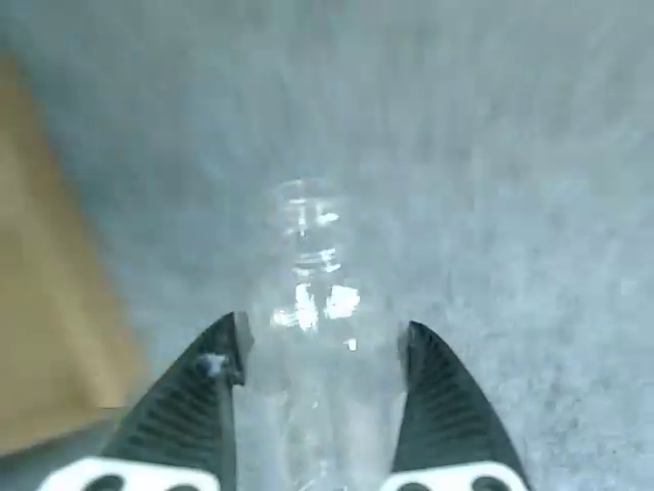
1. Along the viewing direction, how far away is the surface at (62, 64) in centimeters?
19.3 cm.
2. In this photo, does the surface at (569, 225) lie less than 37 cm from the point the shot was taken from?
Yes.
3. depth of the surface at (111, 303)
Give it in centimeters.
20.5 cm.
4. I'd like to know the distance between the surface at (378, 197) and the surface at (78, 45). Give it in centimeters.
14.1 cm.
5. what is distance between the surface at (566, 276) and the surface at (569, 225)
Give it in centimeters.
2.4 cm.
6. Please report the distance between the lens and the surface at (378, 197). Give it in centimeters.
20.6 cm.
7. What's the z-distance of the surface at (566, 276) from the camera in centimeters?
21.4 cm.
